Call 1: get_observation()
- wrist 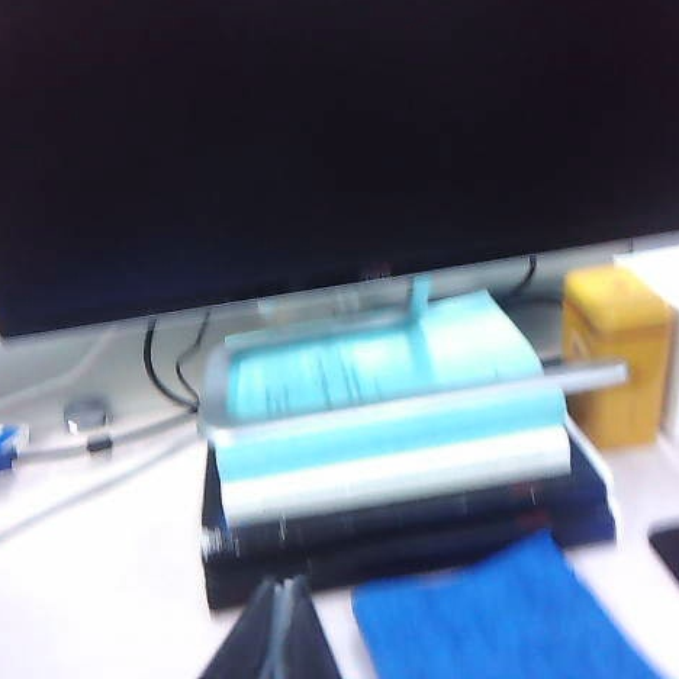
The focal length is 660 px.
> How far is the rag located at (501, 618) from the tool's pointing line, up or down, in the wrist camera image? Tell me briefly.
About 0.297 metres down.
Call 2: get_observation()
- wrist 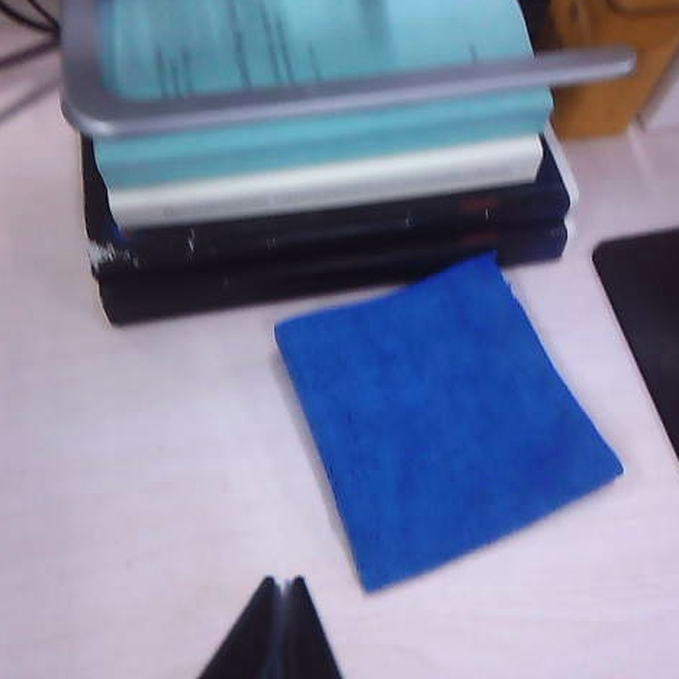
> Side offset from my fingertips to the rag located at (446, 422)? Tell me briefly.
Estimate: 0.063 metres right.
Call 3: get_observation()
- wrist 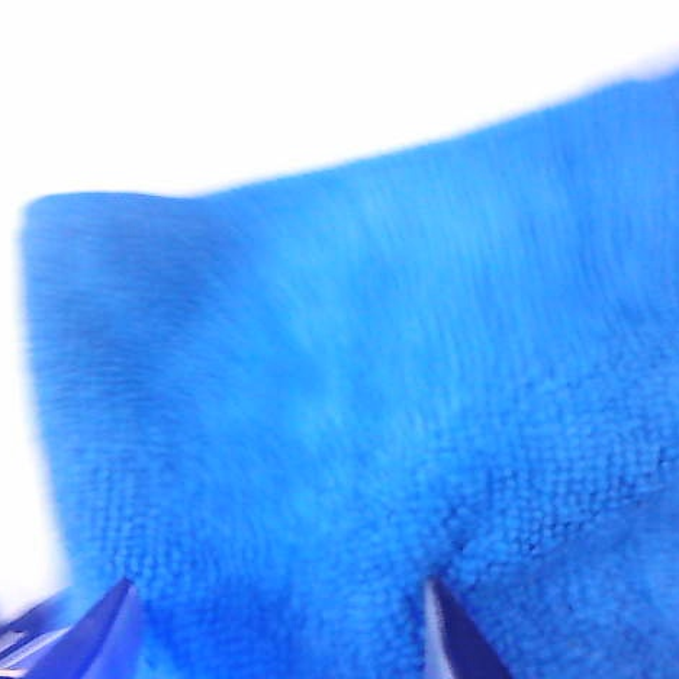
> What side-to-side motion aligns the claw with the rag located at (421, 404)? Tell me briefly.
Probably 0.023 metres right.
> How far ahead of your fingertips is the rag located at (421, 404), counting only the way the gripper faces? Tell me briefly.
0.034 metres.
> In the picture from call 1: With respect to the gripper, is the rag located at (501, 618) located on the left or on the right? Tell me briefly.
Should be right.
